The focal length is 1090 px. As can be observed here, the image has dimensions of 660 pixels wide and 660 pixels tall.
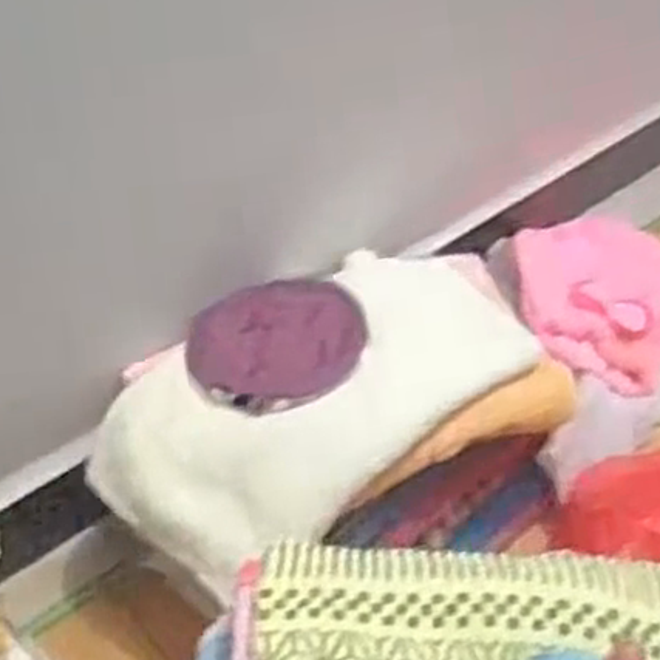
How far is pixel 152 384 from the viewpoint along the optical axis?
0.815 m

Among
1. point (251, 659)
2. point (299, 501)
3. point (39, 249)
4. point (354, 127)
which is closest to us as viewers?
point (251, 659)

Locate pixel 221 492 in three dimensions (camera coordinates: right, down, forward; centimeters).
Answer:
(-7.7, 11.5, 77.1)

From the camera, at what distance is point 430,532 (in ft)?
2.850

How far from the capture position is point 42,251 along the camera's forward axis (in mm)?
874

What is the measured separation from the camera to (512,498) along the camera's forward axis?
0.944 m

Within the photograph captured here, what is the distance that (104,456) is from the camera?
31.51 inches

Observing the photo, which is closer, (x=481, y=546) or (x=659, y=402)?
(x=481, y=546)

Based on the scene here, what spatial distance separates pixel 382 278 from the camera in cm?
87.4

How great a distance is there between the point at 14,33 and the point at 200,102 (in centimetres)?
15.8

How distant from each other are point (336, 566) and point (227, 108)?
47.0cm

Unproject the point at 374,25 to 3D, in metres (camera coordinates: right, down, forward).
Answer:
(0.040, -0.276, 0.992)

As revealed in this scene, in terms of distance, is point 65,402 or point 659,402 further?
point 659,402

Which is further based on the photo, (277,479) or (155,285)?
(155,285)

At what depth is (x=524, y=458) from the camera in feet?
3.112

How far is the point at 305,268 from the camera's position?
38.72 inches

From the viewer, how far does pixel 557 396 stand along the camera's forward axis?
870 millimetres

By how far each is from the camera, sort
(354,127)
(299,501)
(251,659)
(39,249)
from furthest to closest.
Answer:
(354,127) → (39,249) → (299,501) → (251,659)

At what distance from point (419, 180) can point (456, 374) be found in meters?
0.303

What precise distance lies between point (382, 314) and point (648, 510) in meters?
0.258

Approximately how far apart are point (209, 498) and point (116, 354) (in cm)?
18.6

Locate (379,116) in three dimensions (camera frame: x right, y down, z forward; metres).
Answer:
(0.046, -0.198, 1.013)

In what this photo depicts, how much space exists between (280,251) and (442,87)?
25.9 centimetres
